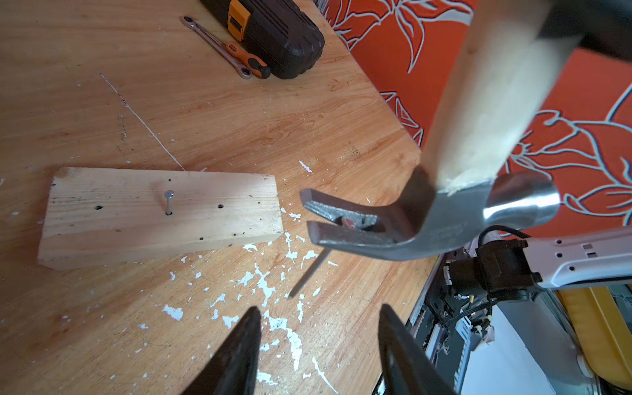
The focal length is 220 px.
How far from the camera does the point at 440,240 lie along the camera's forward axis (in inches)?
4.55

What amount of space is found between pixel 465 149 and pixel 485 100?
1.7 cm

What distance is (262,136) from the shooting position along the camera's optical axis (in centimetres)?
37.3

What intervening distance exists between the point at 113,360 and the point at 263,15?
485 mm

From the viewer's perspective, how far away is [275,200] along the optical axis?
0.948 feet

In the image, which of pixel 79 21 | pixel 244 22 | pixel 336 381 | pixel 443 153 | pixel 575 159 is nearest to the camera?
pixel 443 153

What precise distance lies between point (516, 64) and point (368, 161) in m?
0.428

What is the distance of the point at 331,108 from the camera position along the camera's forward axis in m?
0.502

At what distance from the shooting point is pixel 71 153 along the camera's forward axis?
23.5cm

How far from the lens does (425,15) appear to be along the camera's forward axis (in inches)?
22.86

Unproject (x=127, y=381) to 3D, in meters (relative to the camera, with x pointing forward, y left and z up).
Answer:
(0.191, 0.166, -0.154)

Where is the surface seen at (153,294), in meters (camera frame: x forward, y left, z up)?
(0.222, 0.167, -0.097)

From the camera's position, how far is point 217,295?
0.249 metres

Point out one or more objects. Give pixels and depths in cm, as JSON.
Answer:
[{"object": "pale wooden block", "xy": [160, 219], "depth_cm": 21.6}, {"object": "black tool case", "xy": [280, 34], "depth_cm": 40.2}, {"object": "wrench", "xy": [216, 44], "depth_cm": 39.6}, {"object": "orange-handled screwdriver", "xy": [246, 59], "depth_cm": 40.4}]

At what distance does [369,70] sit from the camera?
73.2 centimetres

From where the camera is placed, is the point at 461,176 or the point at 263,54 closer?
the point at 461,176

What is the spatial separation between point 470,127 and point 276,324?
0.275m

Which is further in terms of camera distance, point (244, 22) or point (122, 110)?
point (244, 22)
